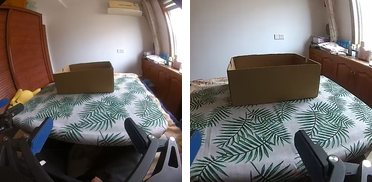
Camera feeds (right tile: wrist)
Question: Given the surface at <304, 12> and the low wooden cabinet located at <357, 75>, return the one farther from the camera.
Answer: the surface at <304, 12>

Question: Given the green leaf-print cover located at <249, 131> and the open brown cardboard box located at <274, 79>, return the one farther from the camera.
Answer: the open brown cardboard box

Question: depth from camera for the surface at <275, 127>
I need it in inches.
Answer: 12.5 in

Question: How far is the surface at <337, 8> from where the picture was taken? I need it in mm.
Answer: 1795 mm

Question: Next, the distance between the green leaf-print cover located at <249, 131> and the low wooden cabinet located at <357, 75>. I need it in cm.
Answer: 149.8 cm

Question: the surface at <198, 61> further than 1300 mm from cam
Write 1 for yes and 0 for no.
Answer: 1

